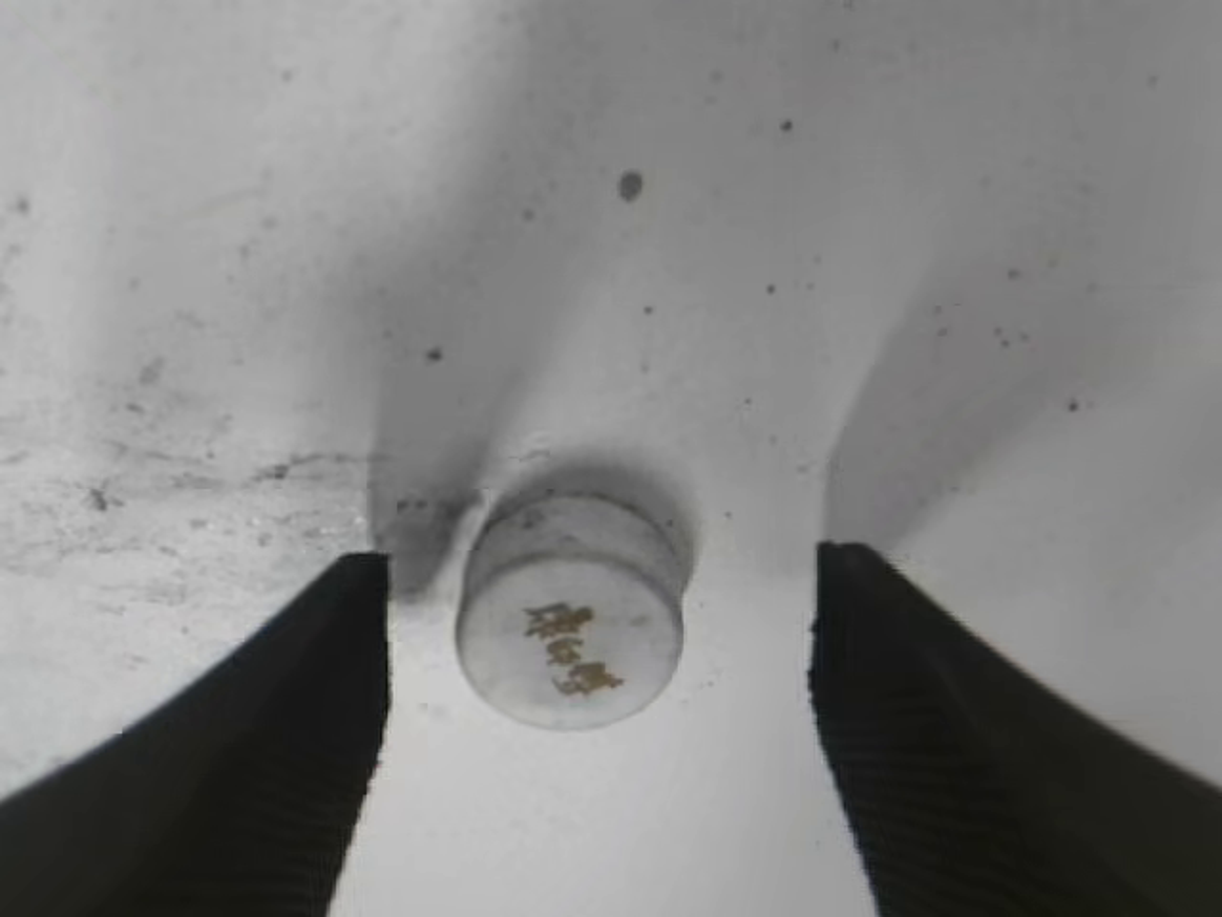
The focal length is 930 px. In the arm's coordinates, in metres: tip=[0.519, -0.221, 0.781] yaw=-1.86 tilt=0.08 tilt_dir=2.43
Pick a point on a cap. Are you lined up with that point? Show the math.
Cap: pixel (569, 612)
Going straight down, the gripper lands at: (606, 619)
Error right in the picture ≈ -0.005 m
Error up in the picture ≈ 0.006 m
Picture right, in the arm's axes = (cos(yaw), sin(yaw)) = (cos(-1.86), sin(-1.86)) = (-0.285, -0.958)
Picture up, in the arm's axes = (-sin(yaw), cos(yaw)) = (0.958, -0.285)
Move = error right · picture right + error up · picture up = -0.005 · (-0.285, -0.958) + 0.006 · (0.958, -0.285) = (0.007, 0.003) m
New position = tip + move = (0.519, -0.221) + (0.007, 0.003) = (0.526, -0.218) m
Length of the move = √(0.007² + 0.003²) = 0.008 m
Lined up (within 0.02 m)? 0.008 < 0.02, so yes
